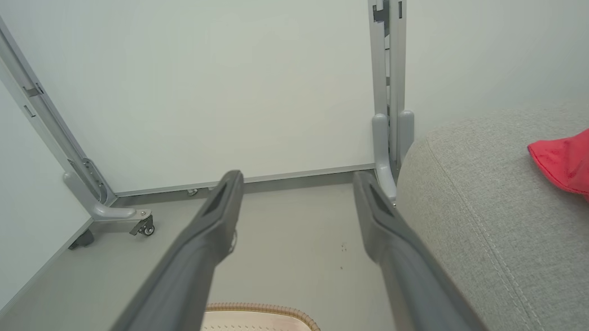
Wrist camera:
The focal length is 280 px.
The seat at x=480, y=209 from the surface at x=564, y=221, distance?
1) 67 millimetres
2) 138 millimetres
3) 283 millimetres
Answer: 1) 67 millimetres
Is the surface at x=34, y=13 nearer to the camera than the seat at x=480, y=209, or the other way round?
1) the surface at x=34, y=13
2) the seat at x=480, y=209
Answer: 2) the seat at x=480, y=209
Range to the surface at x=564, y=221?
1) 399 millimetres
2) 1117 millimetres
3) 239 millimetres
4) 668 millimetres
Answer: 3) 239 millimetres
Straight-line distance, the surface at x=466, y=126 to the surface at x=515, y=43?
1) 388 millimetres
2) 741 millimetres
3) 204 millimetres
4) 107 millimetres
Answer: 1) 388 millimetres
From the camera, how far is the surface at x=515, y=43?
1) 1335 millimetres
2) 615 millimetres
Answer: 2) 615 millimetres
